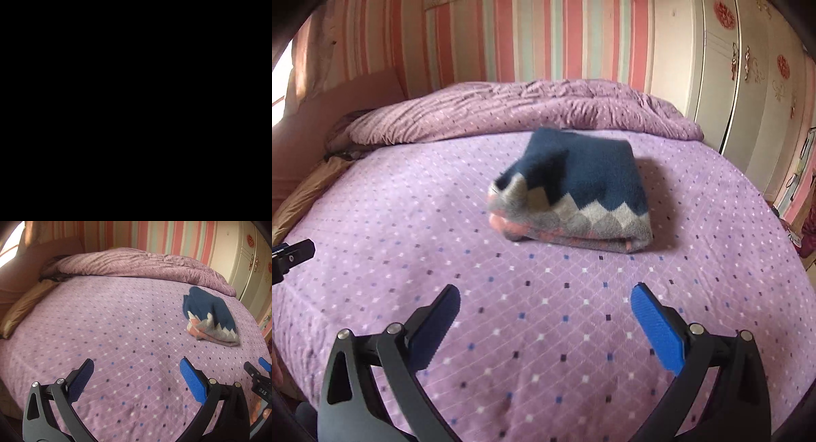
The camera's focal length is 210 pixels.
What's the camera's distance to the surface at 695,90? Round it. about 79 cm
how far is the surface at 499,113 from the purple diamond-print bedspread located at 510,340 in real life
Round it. about 75 cm
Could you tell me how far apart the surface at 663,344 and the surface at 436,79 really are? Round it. about 207 cm
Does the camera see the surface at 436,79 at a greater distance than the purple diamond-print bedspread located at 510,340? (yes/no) yes
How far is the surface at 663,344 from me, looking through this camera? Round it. about 7 cm
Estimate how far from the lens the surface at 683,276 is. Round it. about 27 cm
